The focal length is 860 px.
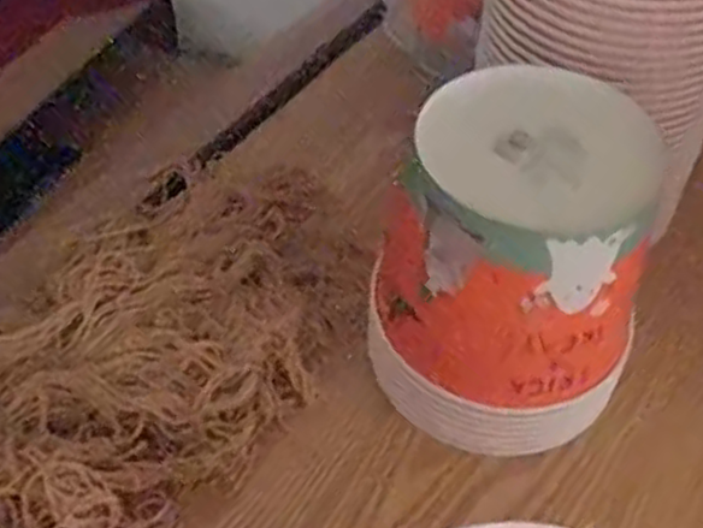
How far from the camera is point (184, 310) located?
529 mm

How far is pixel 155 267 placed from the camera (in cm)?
55.0

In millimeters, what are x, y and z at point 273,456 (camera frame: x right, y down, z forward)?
(-46, 114, 510)

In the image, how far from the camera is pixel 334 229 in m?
0.622

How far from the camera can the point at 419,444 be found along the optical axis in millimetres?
526

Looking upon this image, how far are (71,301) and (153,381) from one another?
2.87 inches

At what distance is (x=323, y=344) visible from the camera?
0.554m

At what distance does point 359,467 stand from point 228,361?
101 mm

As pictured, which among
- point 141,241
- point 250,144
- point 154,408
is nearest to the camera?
point 154,408

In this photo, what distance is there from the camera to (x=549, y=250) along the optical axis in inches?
16.23

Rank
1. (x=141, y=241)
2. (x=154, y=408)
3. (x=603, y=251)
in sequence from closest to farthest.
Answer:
(x=603, y=251), (x=154, y=408), (x=141, y=241)

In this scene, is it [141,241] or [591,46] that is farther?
[141,241]

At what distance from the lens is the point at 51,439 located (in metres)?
0.481

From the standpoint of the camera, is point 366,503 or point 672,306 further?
point 672,306

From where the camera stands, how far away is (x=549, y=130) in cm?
44.2

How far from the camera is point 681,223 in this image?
24.04 inches

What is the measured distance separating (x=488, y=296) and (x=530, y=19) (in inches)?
7.41

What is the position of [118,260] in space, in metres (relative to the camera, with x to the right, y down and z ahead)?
(-0.147, -0.002, 0.545)

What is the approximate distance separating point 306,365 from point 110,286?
13.0cm

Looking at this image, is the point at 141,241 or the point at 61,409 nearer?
the point at 61,409

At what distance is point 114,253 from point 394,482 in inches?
8.92

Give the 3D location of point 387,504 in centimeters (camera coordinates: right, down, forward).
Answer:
(2.1, 14.0, 50.2)

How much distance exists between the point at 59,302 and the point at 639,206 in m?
0.336
